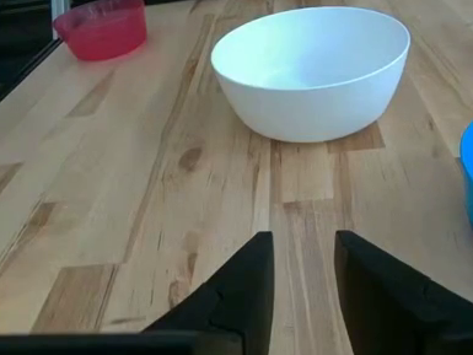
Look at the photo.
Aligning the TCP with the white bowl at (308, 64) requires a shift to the right.
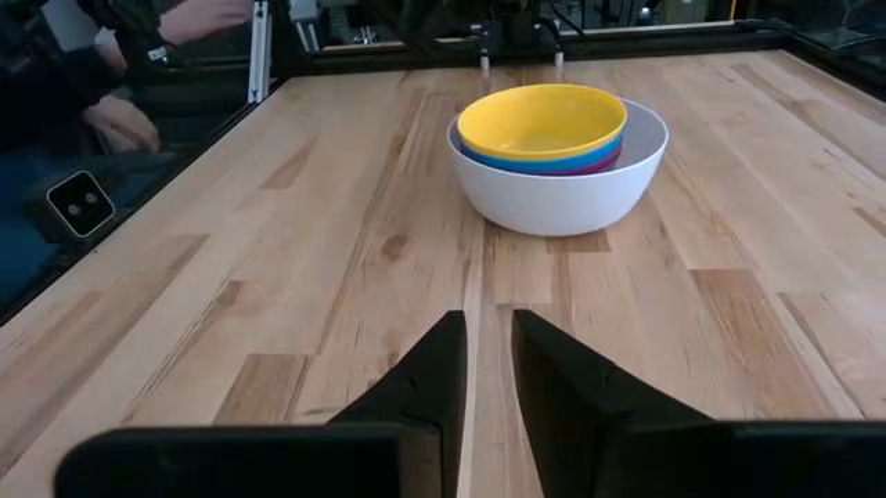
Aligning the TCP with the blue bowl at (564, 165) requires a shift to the right.
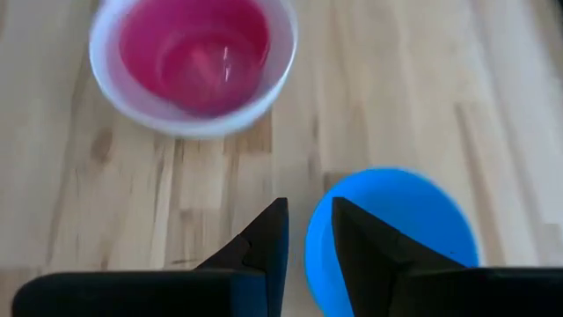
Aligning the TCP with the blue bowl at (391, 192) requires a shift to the right.
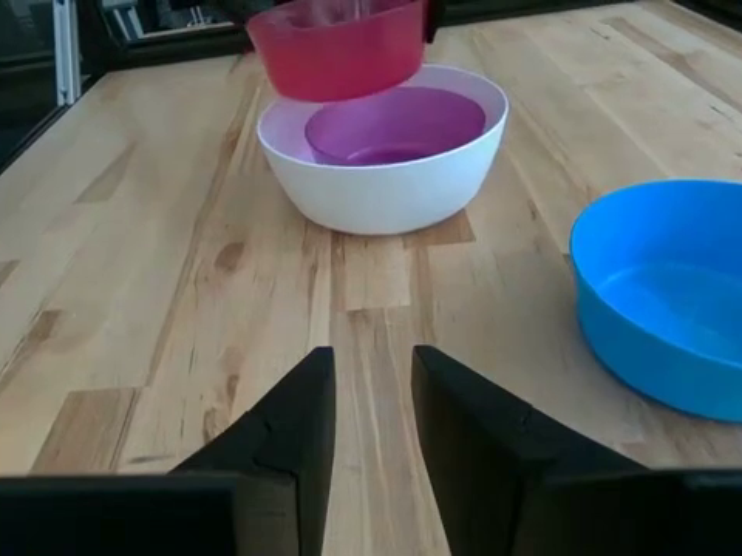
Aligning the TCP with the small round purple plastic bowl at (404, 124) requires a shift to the right.
